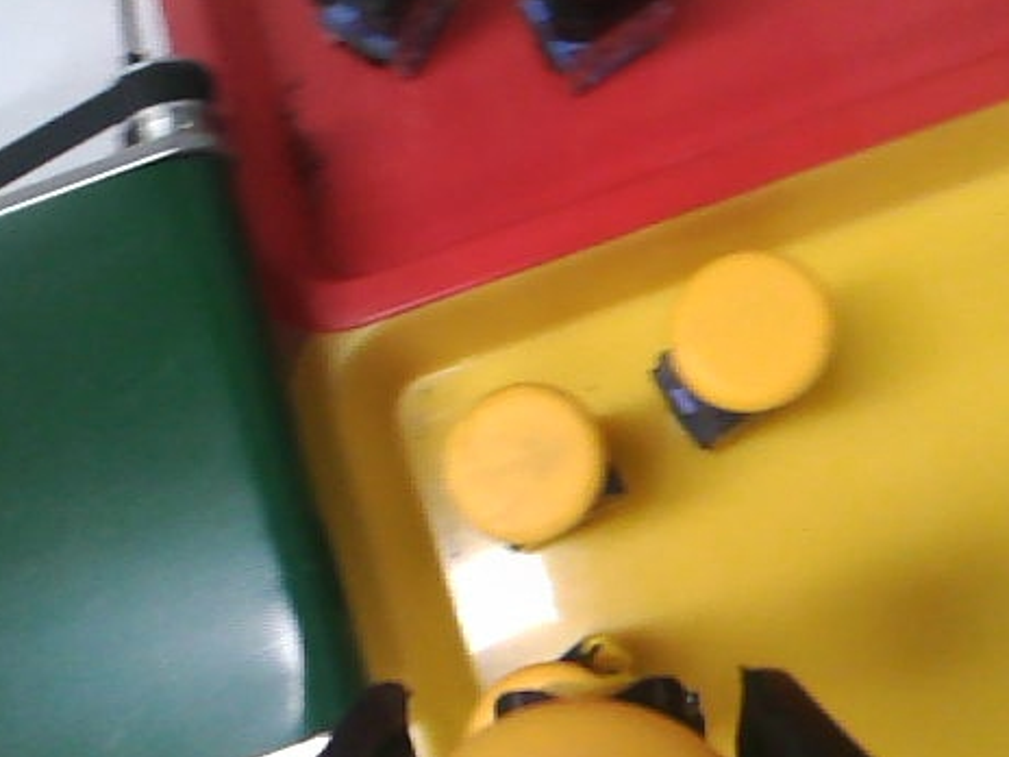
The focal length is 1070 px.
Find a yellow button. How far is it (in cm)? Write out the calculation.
Pixel: (753, 320)
Endpoints: (752, 253), (752, 412)
Apparent size = 412 - 253 = 159 px
Physical size ≈ 3.8 cm
Depth = focal length × physical size / apparent size = 1070 × 3.8 / 159 = 25.6 cm
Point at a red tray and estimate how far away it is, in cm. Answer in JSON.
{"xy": [394, 194], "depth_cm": 33.7}
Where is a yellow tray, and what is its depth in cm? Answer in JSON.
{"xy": [999, 538], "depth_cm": 31.5}
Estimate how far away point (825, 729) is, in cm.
10.0
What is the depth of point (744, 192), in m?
0.30
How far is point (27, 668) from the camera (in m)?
0.26
